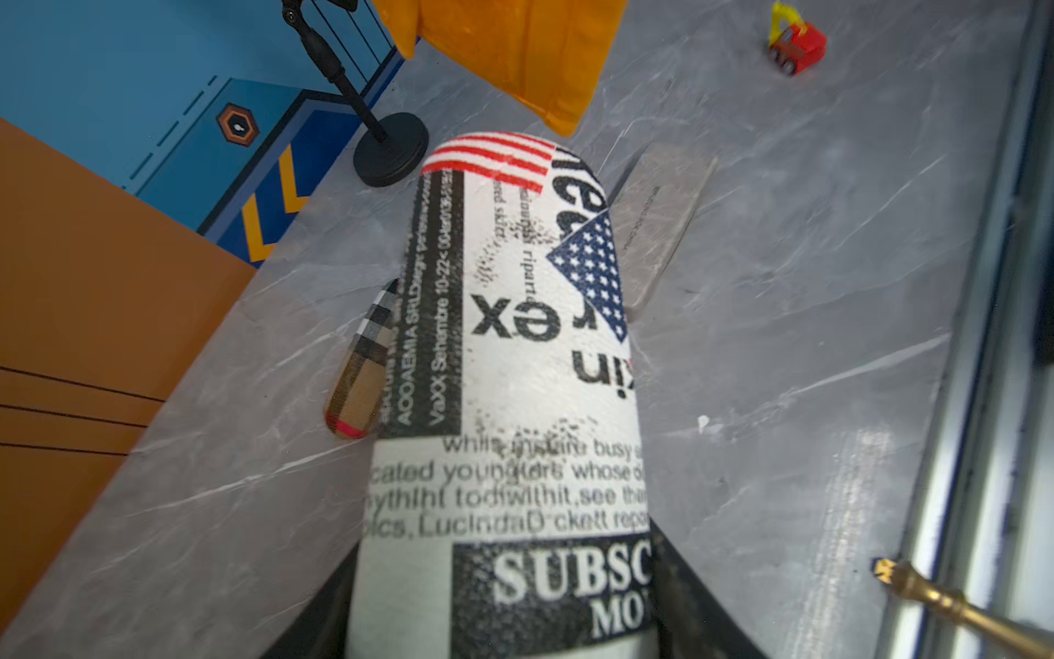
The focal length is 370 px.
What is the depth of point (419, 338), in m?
0.080
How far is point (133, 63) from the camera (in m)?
0.375
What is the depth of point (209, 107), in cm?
43.6
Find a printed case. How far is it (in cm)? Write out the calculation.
Position in the image: (514, 342)
Edges: (384, 395), (635, 395)
Apparent span = 635 - 384 = 251 px
Actual span ≈ 5.6 cm
Depth = focal length * actual span / apparent span = 370 * 5.6 / 251 = 8.3 cm
